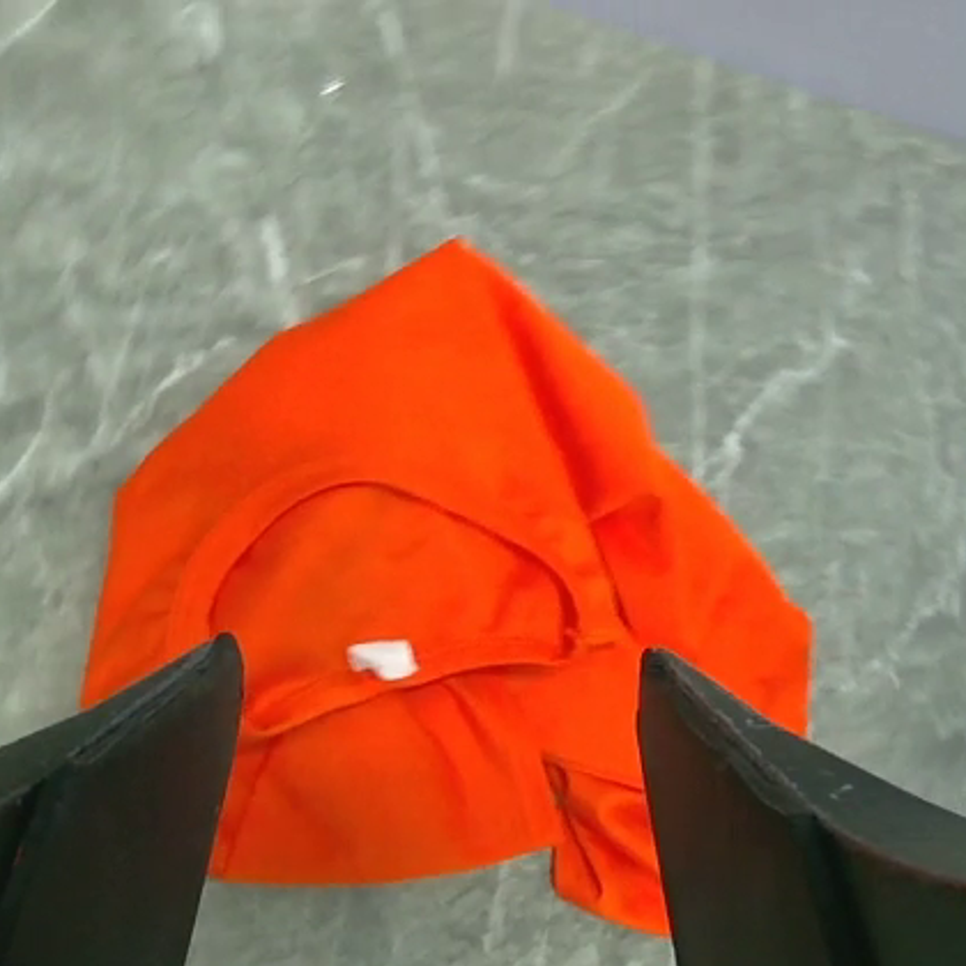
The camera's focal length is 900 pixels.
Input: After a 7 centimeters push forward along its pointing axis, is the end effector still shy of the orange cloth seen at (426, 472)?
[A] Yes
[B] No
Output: [A]
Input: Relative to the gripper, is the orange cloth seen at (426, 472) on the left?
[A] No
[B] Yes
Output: [B]
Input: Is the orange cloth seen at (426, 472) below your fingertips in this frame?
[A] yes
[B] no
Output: [B]
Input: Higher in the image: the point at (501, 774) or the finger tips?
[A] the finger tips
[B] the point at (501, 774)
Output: [A]
